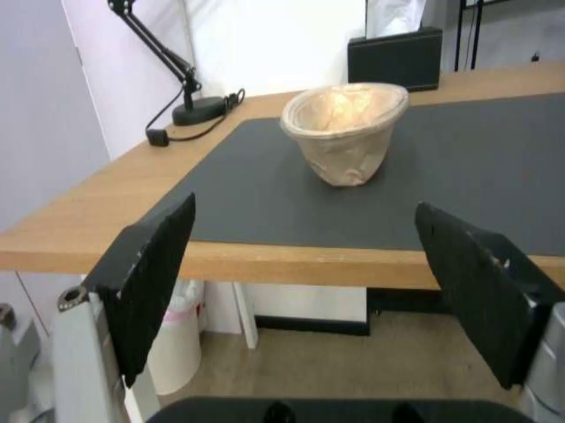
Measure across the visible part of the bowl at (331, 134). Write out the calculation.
Actual span ≈ 11.6 cm
Endpoints: (286, 134), (391, 134)
Apparent span = 391 - 286 = 105 px
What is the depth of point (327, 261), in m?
0.26
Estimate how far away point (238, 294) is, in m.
1.20
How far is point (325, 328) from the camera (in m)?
1.24
